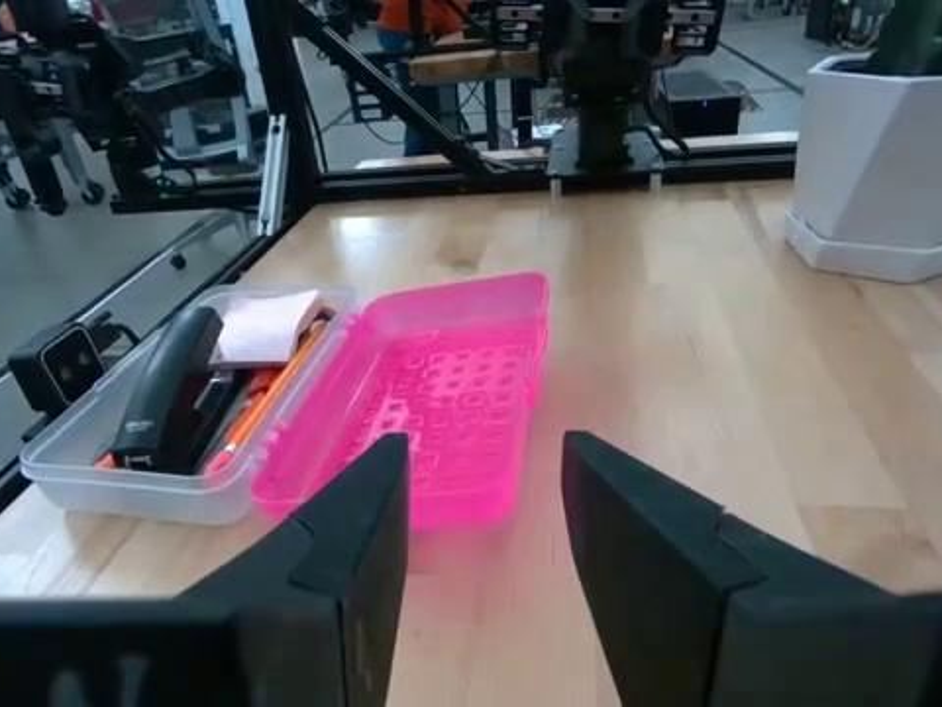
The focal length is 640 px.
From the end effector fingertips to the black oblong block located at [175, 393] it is 30.3 centimetres.
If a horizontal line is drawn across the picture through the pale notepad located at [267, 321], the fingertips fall below it.
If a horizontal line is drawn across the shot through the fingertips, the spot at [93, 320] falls above it.
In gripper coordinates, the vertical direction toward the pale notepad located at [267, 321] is down.
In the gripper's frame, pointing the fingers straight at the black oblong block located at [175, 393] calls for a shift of 16.4 centimetres to the left and 9.3 centimetres down.
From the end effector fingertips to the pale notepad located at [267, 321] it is 37.5 centimetres.
